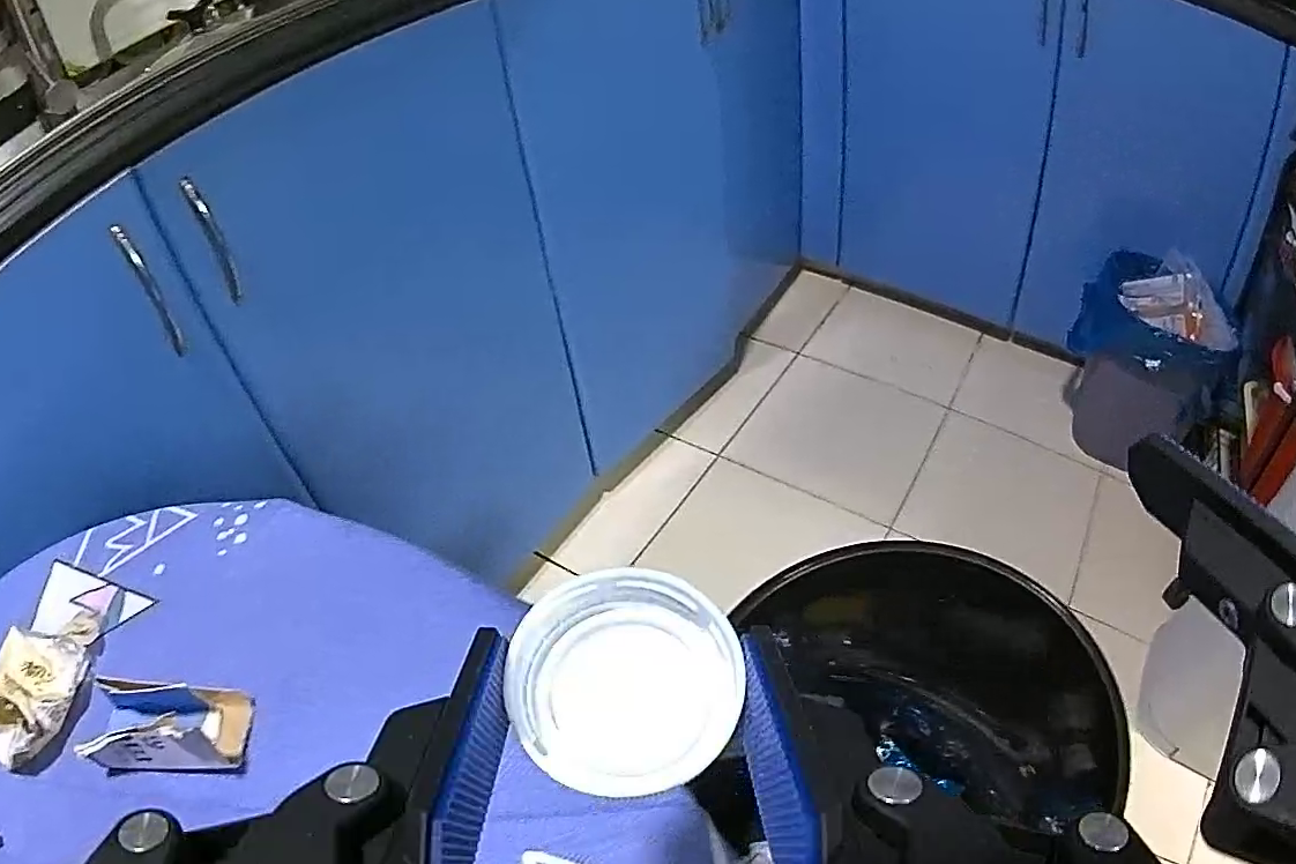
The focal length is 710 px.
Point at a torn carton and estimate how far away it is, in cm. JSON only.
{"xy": [176, 724], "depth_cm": 21.5}
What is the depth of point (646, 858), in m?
0.201
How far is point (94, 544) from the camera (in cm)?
32.6
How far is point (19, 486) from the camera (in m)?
0.363
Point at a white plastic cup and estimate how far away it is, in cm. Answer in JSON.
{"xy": [626, 701], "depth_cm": 11.7}
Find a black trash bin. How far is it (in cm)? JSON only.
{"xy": [1030, 620], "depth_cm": 31.7}
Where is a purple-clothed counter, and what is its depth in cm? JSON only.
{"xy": [280, 620], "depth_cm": 27.9}
